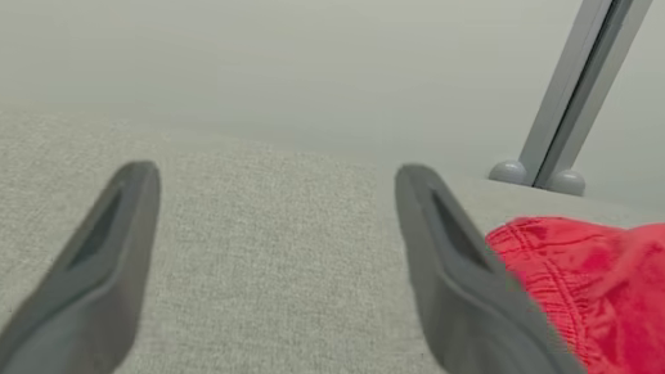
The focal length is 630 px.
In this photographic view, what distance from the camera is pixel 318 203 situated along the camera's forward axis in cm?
36.2

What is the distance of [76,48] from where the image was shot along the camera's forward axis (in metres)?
0.670

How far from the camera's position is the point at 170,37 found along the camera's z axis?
66.2 centimetres

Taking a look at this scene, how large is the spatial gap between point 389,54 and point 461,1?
0.091 meters

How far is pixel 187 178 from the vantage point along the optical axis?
0.361 meters

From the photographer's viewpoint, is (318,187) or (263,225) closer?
(263,225)

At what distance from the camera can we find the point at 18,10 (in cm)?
64.8

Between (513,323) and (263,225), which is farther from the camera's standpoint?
(263,225)

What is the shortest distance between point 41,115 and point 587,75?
561 mm

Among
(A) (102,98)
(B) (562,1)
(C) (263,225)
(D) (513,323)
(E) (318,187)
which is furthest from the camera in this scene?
(A) (102,98)

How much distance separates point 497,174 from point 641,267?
48.1 cm

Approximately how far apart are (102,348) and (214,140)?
13.25 inches

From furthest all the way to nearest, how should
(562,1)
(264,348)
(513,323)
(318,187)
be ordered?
(562,1), (318,187), (264,348), (513,323)

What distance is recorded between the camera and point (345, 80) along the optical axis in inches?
26.97

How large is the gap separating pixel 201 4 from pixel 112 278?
609 mm

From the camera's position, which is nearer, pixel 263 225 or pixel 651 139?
pixel 263 225

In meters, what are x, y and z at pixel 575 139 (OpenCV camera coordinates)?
(0.275, -0.055, 0.724)

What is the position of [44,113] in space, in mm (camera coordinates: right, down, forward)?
(-191, -49, 406)

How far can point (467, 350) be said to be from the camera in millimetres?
78

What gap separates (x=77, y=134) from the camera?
39.0 cm

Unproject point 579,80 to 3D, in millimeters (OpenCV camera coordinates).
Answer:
(273, -119, 702)

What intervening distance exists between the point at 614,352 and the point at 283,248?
5.98 inches

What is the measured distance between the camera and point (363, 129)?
2.355 feet
